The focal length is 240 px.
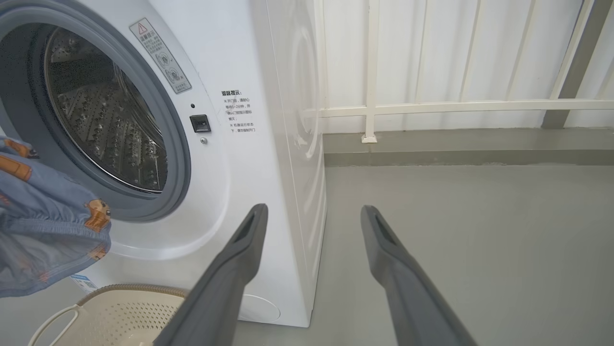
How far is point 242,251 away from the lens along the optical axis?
75 mm

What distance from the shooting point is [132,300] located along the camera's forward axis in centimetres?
48.2

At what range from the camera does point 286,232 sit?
338mm

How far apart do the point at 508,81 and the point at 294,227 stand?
3.476ft

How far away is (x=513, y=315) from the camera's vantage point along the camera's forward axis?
461mm

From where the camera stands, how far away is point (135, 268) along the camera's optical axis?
452mm

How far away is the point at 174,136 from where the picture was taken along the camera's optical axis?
0.991ft

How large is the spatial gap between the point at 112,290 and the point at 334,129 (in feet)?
3.20

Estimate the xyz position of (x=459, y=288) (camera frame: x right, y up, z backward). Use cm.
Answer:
(35.1, -26.8, -52.7)

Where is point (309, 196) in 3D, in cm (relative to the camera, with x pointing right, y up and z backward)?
(0.3, -4.8, -46.7)

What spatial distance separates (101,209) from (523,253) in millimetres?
890

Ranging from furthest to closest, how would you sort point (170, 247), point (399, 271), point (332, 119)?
point (332, 119) → point (170, 247) → point (399, 271)

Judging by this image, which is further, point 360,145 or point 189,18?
point 360,145

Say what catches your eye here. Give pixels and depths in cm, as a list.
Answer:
- basket (119, 312): 49.2 cm
- rail (455, 105): 93.9 cm

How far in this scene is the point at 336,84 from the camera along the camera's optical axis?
0.98 m

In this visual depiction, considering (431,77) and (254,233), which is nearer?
(254,233)

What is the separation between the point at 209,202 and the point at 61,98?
0.36 meters

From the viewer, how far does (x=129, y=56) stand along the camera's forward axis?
257 mm
